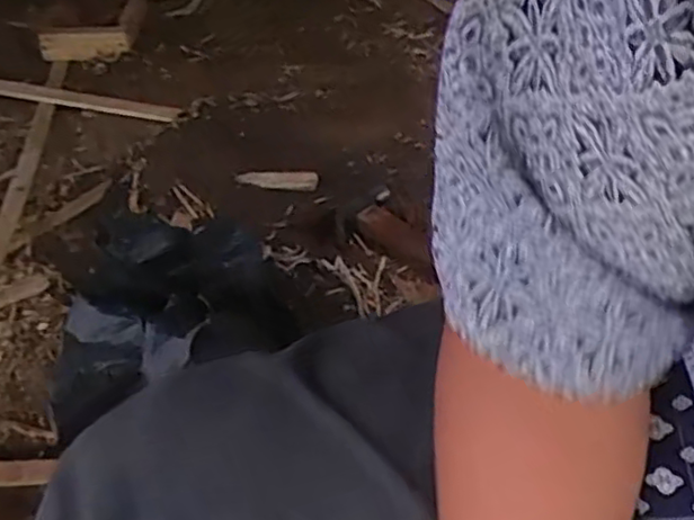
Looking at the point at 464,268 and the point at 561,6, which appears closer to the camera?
the point at 561,6

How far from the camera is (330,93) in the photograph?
1.016 metres

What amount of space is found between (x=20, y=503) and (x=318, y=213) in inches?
16.51

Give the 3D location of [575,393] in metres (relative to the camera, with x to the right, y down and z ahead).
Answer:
(0.087, 0.051, 0.282)

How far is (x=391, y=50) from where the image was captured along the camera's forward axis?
112.4 centimetres

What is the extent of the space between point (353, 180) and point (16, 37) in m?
0.596

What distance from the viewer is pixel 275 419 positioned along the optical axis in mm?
347

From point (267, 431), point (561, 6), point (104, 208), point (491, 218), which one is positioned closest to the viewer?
point (561, 6)

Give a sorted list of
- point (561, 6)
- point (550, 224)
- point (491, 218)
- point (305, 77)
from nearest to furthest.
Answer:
point (561, 6) < point (550, 224) < point (491, 218) < point (305, 77)

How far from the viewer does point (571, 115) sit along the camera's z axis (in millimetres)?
242

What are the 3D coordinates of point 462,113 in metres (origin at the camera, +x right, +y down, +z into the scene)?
(0.041, -0.052, 0.262)

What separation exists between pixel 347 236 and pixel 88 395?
0.314m

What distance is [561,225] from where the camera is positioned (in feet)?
0.849

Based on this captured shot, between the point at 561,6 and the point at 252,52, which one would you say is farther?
the point at 252,52

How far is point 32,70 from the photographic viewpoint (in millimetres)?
1096

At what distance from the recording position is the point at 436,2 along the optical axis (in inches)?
48.12

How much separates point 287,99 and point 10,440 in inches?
21.21

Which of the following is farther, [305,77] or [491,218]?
[305,77]

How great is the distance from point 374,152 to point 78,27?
556 mm

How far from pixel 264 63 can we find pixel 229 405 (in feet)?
2.669

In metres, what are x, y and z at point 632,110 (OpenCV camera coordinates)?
(0.083, -0.043, 0.215)

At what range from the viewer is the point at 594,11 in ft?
0.721

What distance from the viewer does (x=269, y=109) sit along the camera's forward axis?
0.971m
